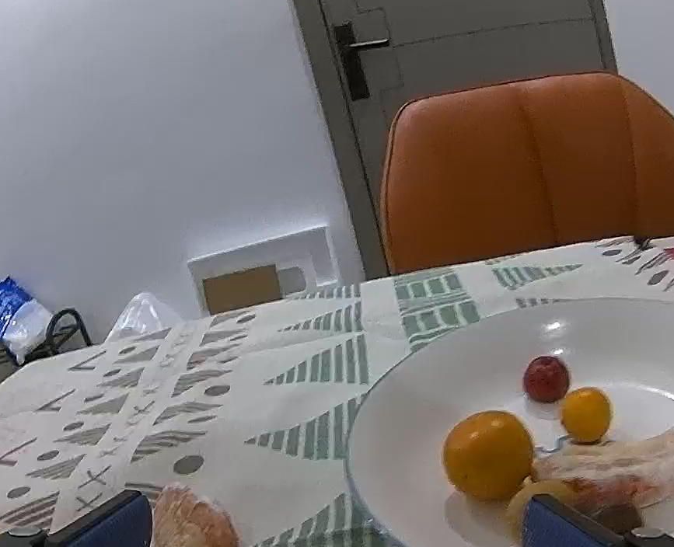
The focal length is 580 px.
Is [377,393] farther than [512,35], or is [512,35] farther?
[512,35]

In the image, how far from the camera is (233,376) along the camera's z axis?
0.417 m

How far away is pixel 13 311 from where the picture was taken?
1.794 meters

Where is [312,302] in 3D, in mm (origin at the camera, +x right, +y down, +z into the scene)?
(-22, 26, 532)

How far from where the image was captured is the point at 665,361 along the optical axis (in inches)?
10.32

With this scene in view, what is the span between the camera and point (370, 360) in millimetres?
385

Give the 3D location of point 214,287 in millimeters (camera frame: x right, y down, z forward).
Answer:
(-382, 38, 1798)

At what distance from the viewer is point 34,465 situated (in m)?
0.355

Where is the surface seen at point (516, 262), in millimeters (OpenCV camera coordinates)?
(161, -13, 507)

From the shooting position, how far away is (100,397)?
0.451 m

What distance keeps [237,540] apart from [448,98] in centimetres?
68.6

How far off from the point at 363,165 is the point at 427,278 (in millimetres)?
1227

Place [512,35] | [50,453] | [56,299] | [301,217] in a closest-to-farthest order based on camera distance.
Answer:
1. [50,453]
2. [512,35]
3. [301,217]
4. [56,299]

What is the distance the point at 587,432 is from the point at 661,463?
0.049 meters

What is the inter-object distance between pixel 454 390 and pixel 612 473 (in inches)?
4.29

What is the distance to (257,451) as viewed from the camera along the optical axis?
0.306m

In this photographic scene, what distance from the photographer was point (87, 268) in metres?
1.871

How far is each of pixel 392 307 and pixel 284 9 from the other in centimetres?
139.9

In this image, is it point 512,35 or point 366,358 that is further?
point 512,35

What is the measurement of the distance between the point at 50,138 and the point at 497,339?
1841mm

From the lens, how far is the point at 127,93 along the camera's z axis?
1689mm

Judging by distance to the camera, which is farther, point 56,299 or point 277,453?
point 56,299

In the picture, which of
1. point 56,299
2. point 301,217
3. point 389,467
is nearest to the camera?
point 389,467
